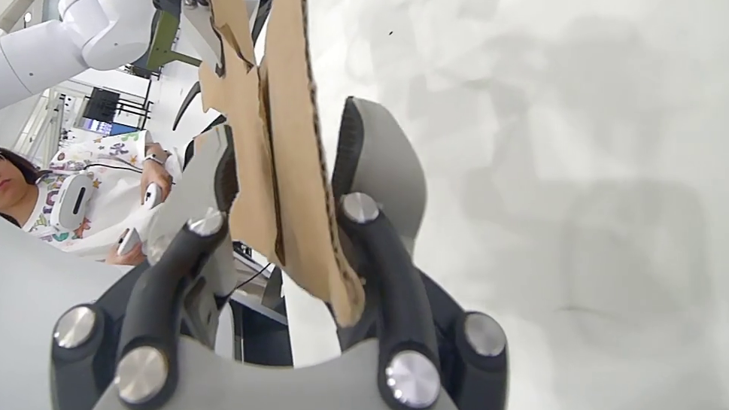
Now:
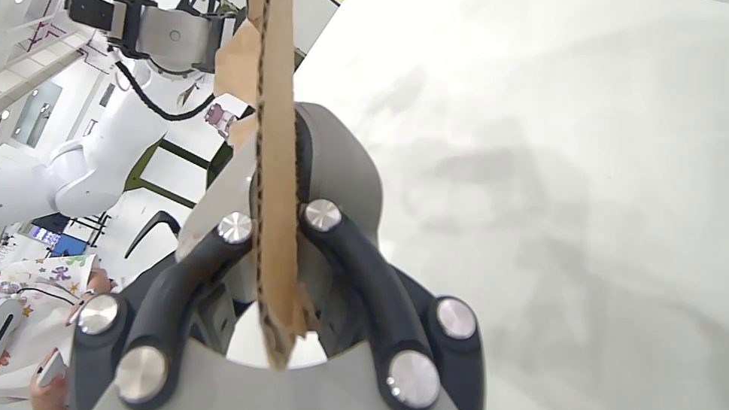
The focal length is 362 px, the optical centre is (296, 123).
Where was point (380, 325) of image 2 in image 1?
on the gripper
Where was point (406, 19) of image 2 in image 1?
out of view
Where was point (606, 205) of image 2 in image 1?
out of view
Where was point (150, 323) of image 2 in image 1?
on the gripper
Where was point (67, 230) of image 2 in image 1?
[116, 119]
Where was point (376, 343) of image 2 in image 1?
on the gripper
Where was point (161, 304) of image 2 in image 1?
on the gripper
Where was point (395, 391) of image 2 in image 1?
on the gripper
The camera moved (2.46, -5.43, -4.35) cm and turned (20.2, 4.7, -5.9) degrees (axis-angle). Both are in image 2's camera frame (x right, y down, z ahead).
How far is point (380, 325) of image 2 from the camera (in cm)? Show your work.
Same point in image 1: it moves with the camera, so can't triangulate
Depth by eye ≈ 6.6 cm
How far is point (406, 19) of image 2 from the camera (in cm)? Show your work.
Same point in image 1: out of view, so can't triangulate
Depth by eye ≈ 46.2 cm
